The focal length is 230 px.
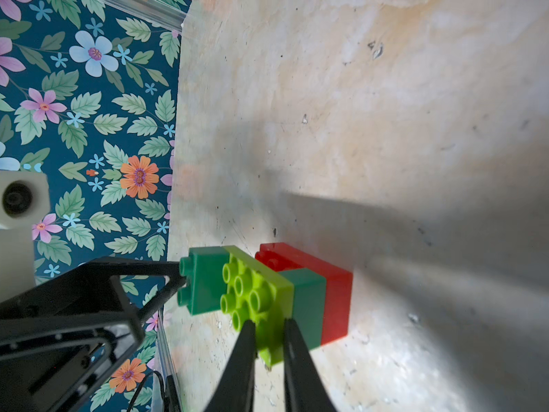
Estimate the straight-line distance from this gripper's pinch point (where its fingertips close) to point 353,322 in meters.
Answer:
0.042

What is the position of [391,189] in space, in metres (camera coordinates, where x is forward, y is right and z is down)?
(0.096, 0.047, -0.006)

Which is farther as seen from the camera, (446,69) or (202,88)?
(202,88)

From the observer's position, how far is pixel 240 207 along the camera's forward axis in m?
0.204

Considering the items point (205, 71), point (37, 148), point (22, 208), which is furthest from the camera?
point (37, 148)

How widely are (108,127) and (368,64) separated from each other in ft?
2.093

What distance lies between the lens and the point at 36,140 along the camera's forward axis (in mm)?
475

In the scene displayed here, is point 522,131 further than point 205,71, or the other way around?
point 205,71

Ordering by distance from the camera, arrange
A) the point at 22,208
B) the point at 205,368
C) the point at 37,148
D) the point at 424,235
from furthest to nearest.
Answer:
the point at 37,148 → the point at 22,208 → the point at 424,235 → the point at 205,368

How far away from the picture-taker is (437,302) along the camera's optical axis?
8.3 cm

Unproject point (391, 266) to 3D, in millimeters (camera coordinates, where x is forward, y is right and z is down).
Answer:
(95, 47, 22)

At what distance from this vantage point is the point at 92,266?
0.155 meters

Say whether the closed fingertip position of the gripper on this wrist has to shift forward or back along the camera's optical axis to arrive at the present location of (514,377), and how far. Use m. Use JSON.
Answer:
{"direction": "back", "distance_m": 0.028}

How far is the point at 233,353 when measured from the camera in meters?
0.069

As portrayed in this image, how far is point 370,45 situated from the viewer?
0.341 feet

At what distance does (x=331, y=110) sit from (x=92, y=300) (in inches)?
7.69

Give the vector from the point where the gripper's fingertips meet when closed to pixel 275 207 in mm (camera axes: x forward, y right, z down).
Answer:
(64, 5, -48)

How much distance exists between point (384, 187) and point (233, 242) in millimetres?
148

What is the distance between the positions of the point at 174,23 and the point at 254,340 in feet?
2.395

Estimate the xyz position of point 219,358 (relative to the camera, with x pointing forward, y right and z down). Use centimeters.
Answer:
(7.0, -1.7, 4.3)

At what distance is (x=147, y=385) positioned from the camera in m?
0.626

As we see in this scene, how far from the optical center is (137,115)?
56.9 cm

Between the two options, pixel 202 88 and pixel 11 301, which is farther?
pixel 202 88

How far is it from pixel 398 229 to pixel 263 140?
11.4 centimetres

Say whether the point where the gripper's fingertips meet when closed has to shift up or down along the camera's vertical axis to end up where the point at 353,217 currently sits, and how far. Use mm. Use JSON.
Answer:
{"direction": "up", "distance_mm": 43}

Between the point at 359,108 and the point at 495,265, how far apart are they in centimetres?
7.4

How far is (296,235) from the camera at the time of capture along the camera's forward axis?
0.142 meters
